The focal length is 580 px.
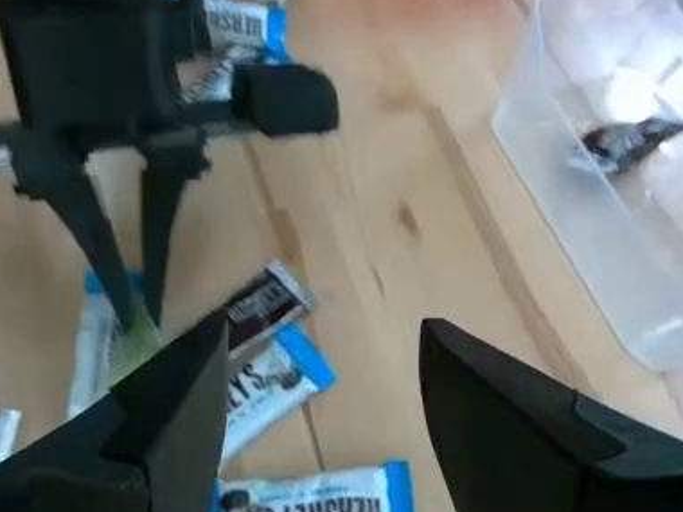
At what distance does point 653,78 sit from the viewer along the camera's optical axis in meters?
0.39

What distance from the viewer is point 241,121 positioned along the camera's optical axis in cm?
24.2

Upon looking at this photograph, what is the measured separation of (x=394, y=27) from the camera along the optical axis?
380mm

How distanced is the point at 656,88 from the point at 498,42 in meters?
0.10

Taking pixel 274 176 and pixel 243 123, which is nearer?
pixel 243 123

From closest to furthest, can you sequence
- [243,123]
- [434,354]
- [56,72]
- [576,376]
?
[434,354], [56,72], [243,123], [576,376]

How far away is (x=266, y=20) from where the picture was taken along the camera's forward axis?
1.139 feet

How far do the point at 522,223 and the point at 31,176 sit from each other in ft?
0.81

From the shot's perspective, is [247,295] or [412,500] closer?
[412,500]

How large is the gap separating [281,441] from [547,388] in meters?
0.20

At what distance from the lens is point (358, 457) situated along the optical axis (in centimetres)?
26.2

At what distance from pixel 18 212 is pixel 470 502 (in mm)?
276

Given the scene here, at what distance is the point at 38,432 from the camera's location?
0.796 ft

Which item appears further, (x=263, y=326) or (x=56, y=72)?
(x=263, y=326)

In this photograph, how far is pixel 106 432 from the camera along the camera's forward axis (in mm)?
64

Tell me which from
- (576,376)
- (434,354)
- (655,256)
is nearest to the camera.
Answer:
(434,354)

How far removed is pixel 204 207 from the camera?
0.994 ft

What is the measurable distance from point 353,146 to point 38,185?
17.7 centimetres

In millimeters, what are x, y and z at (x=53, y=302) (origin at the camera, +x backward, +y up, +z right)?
(-268, -22, -138)

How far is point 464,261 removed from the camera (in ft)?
1.03

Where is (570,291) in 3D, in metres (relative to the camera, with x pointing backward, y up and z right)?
(-0.316, -0.019, 0.118)

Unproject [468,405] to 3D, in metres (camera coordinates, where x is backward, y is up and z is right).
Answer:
(-0.086, -0.021, 0.018)

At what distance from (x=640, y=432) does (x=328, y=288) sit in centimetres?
23.0
